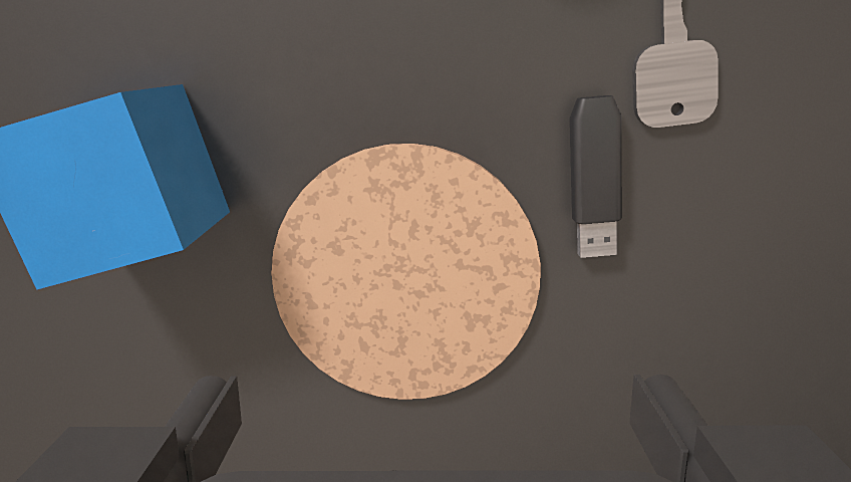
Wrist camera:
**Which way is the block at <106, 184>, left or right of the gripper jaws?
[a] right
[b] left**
[b]

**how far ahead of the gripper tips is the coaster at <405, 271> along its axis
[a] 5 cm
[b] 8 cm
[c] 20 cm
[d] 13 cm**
[b]

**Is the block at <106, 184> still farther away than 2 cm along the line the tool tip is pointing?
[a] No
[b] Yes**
[b]

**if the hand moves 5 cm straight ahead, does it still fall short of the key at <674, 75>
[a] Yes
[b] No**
[a]

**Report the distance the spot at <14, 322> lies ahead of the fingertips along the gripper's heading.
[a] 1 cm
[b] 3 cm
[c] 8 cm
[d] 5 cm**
[c]

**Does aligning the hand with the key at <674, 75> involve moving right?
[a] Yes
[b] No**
[a]

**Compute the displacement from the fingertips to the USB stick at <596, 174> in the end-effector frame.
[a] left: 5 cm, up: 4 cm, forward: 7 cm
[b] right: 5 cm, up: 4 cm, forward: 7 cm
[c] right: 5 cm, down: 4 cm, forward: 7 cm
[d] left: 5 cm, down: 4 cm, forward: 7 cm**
[b]

